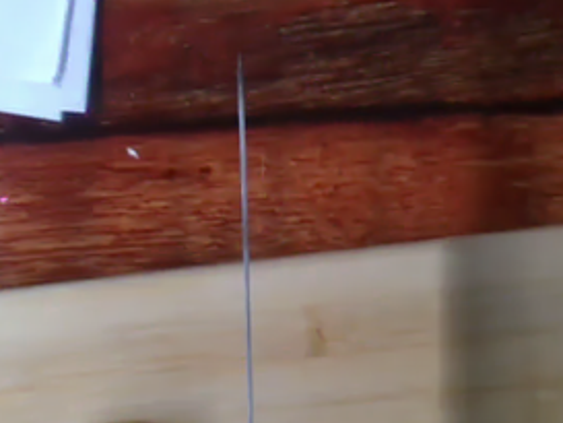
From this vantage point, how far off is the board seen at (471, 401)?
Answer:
~35.7 cm
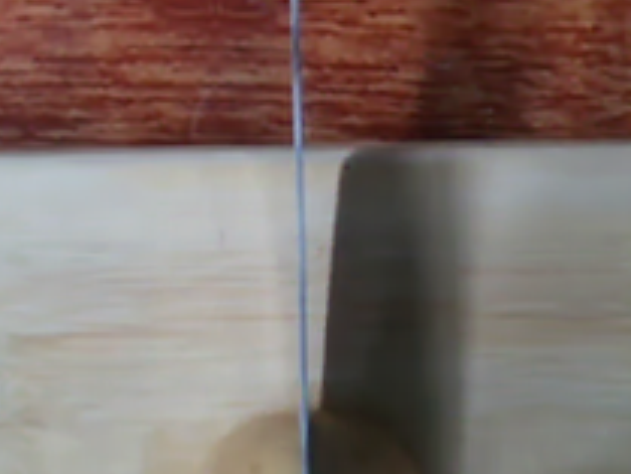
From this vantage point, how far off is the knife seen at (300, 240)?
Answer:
~28.9 cm
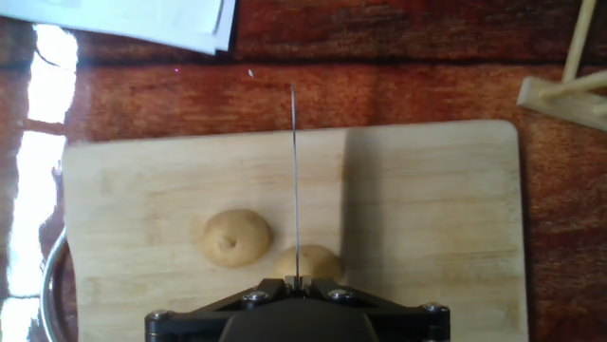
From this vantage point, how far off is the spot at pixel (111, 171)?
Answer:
~31.3 cm
